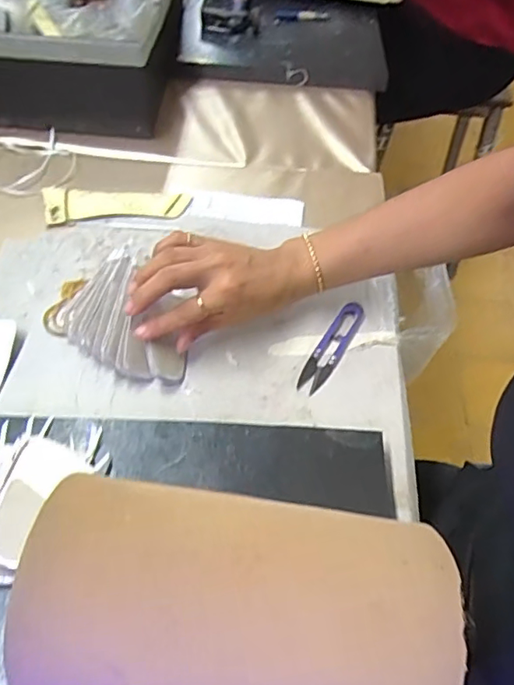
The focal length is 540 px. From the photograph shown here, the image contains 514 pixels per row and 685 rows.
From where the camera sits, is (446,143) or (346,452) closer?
(346,452)

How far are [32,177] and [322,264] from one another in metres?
0.354

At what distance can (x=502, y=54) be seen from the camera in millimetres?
1010

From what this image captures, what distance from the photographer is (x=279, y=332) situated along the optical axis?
485 millimetres

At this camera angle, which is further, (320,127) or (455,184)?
(320,127)

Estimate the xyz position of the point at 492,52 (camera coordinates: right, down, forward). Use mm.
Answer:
(432, -533, 996)

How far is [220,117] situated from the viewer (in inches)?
27.06

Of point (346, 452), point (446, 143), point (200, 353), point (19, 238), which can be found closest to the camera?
point (346, 452)

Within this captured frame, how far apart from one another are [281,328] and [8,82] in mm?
432

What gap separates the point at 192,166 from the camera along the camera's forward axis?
62.8cm

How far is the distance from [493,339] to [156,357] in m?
1.271

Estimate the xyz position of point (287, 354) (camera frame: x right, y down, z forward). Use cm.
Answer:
(2.7, 1.0, 47.0)

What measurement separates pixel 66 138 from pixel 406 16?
581 mm

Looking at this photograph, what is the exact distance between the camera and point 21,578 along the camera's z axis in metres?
0.222

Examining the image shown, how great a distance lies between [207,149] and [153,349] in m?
0.327

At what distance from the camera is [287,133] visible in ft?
2.258

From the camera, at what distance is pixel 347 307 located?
492 millimetres

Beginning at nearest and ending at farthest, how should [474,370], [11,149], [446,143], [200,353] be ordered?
[200,353], [11,149], [474,370], [446,143]

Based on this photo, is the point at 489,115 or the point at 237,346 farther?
the point at 489,115

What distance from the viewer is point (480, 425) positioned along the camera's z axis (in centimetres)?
126.7

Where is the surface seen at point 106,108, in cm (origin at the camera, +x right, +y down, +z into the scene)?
(-17.8, -27.6, 62.5)

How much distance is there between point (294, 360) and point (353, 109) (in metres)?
0.441

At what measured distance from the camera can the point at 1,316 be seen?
1.548ft
